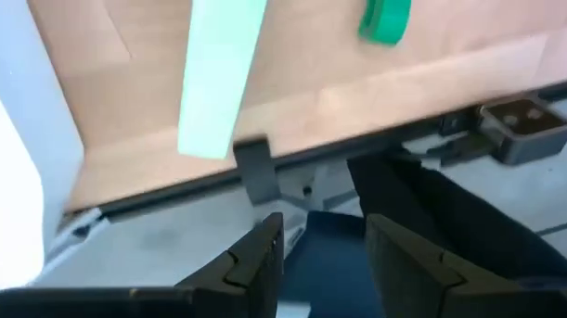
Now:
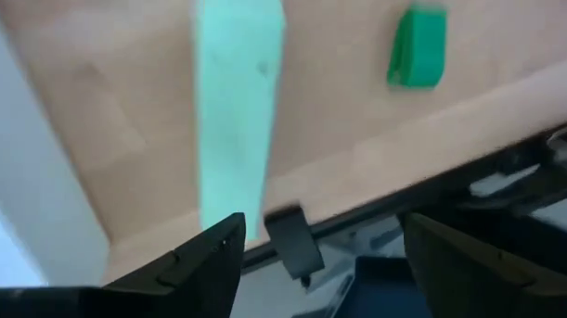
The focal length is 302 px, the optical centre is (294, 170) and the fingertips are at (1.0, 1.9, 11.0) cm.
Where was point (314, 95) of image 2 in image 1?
[291, 35]
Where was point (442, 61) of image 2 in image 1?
[405, 22]
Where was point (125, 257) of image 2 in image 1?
[98, 165]
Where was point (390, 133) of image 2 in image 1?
[353, 82]
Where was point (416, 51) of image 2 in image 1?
[385, 9]
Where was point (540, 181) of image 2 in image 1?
[466, 142]
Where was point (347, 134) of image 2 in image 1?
[315, 78]
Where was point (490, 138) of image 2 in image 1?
[435, 102]
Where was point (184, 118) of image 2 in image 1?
[170, 38]
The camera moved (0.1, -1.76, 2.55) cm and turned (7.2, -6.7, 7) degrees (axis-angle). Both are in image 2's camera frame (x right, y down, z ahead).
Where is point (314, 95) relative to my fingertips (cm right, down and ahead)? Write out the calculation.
In image 1: (291, 35)
Lens distortion: small
Without the rotation = (291, 35) rotated by (-7.2, 6.7, -7) degrees = (312, 77)
Disparity in y = 77 − 95 = -18 px
Pixels from centre = 77 − 170 = -93 px
Depth = (focal length × move down − pixels from centre × move ahead) / disparity = (302 × (-1.76) − (-93) × 2.55) / (-18) = (-531.52 − (-237.15)) / (-18) = -294.37 / (-18) = 16.4 cm
Right of the camera = (x − centre x) × depth / focal length = (314 − 294) × 16.4 / 302 = 1.1 cm
Down from the camera = (y − centre y) × depth / focal length = (95 − 170) × 16.4 / 302 = -4.1 cm
Offset = (right, down, depth) − fingertips = (1.1, -4.1, 16.4) − (1.0, 1.9, 11.0) = (0.1, -6.0, 5.4) cm
Between the fingers? no
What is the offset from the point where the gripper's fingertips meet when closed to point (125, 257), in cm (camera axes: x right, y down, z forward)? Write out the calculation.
In image 1: (98, 165)
Lens distortion: small
Without the rotation = (98, 165) rotated by (-7.2, 6.7, -7) degrees = (146, 223)
Disparity in y = 223 − 257 = -34 px
Pixels from centre = 223 − 170 = 53 px
Depth = (focal length × move down − pixels from centre × move ahead) / disparity = (302 × (-1.76) − 53 × 2.55) / (-34) = (-531.52 − 135.15) / (-34) = -666.67 / (-34) = 19.6 cm
Right of the camera = (x − centre x) × depth / focal length = (125 − 294) × 19.6 / 302 = -11.0 cm
Down from the camera = (y − centre y) × depth / focal length = (257 − 170) × 19.6 / 302 = 5.6 cm
Offset = (right, down, depth) − fingertips = (-11.0, 5.6, 19.6) − (1.0, 1.9, 11.0) = (-12.0, 3.7, 8.6) cm
Between the fingers? no
